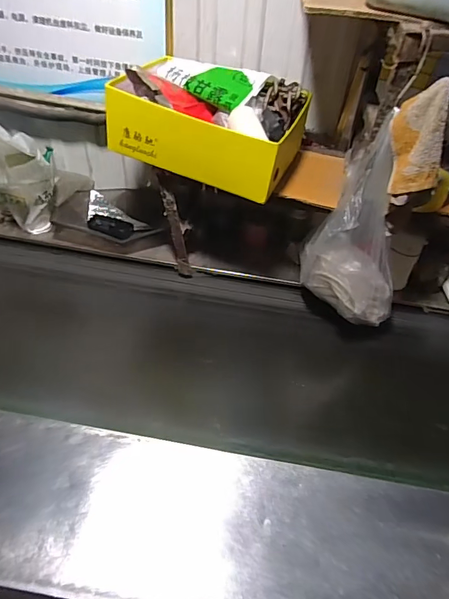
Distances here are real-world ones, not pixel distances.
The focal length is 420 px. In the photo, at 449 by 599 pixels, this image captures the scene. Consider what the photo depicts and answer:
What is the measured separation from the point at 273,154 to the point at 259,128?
14.7 cm

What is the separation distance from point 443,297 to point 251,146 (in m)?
0.641

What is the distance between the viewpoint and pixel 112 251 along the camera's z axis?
43.46 inches

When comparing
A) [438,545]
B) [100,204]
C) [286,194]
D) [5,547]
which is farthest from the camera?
[100,204]

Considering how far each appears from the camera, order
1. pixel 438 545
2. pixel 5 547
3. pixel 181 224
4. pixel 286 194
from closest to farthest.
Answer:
pixel 5 547 < pixel 438 545 < pixel 286 194 < pixel 181 224

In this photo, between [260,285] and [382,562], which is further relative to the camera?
[260,285]

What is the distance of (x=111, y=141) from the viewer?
816mm

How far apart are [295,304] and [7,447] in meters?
0.667

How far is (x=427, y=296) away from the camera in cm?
103.7

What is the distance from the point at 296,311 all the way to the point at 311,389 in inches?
7.88

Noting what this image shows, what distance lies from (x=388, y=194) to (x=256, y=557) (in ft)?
1.961

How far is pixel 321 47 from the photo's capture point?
0.901 m

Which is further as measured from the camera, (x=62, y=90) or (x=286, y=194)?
(x=62, y=90)

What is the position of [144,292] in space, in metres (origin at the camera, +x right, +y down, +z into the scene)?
(-0.196, -0.018, 1.041)

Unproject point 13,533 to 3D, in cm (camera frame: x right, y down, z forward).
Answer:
(-27.6, 30.6, 55.2)

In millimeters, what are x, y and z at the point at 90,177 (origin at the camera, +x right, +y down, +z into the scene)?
(-372, -339, 1185)

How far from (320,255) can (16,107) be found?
2.782ft

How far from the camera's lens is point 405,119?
650 millimetres

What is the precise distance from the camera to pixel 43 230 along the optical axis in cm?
107.6

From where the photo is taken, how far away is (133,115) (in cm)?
77.0

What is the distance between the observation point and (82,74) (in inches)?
39.45

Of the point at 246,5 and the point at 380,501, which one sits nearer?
the point at 380,501

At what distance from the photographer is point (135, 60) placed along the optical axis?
0.963m
